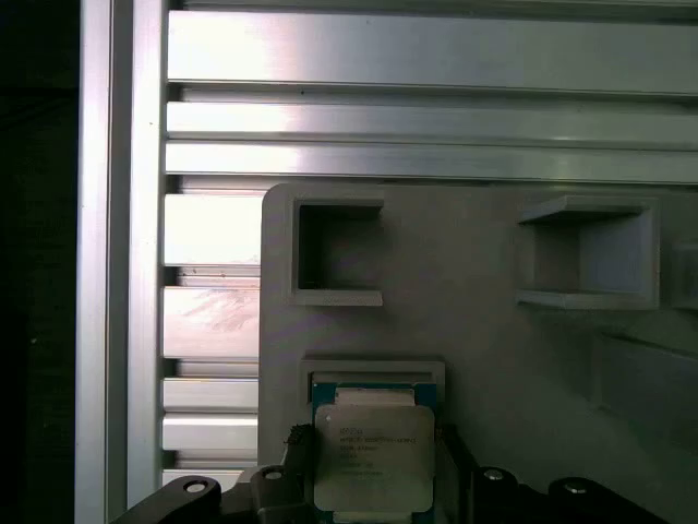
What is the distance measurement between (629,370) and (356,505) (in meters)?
0.113

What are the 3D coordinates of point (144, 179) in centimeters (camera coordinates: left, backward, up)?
(8.7, -18.5, 3.8)

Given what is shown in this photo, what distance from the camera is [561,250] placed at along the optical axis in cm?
18.0

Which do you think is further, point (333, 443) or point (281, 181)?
point (281, 181)

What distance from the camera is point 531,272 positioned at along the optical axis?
0.181 metres

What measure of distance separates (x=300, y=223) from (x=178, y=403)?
10.1cm

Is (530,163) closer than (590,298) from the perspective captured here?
No

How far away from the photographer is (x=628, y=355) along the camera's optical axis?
162 millimetres

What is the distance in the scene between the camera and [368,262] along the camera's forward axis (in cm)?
18.0

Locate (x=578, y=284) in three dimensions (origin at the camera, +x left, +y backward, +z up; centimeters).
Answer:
(-9.7, -18.1, -0.7)

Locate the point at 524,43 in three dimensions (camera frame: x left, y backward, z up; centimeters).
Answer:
(-7.7, -18.6, 9.8)

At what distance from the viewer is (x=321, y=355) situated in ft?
0.587

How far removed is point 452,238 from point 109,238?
0.479 ft

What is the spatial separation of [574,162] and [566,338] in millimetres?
77

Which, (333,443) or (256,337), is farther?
(256,337)

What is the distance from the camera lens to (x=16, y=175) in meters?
0.995

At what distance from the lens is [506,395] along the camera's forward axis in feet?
0.594

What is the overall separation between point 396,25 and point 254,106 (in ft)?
0.231

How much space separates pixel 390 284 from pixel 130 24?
0.159 meters

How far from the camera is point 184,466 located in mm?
186

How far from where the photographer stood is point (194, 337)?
18.6 centimetres
